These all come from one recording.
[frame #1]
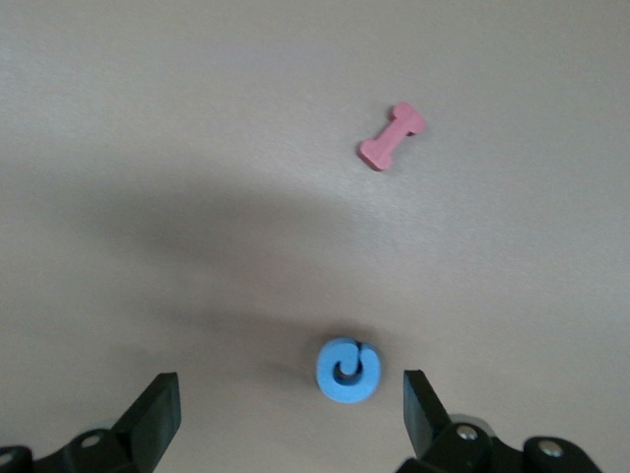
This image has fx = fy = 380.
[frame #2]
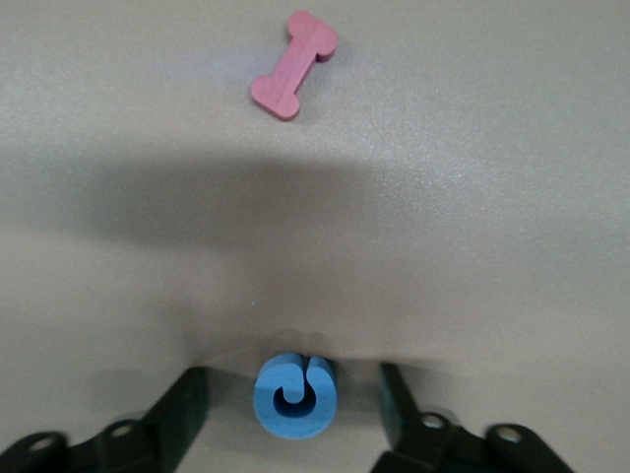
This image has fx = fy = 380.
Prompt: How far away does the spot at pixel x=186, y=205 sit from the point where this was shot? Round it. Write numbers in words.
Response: Five inches.

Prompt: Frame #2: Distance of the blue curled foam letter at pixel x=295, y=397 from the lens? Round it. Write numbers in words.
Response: Six inches.

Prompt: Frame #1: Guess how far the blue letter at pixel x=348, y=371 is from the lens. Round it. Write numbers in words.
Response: Seven inches.

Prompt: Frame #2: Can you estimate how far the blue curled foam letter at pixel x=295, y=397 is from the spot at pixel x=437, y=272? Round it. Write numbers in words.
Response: Three inches.

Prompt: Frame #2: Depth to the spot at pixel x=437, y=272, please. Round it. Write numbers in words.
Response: Six inches.

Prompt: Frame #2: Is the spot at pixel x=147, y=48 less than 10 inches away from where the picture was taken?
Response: Yes.

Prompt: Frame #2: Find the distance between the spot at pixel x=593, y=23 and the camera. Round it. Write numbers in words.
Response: Five inches.

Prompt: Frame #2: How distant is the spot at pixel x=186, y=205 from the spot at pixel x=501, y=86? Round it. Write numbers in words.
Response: Five inches.

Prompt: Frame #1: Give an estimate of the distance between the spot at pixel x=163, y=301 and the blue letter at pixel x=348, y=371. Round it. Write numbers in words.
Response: Four inches.

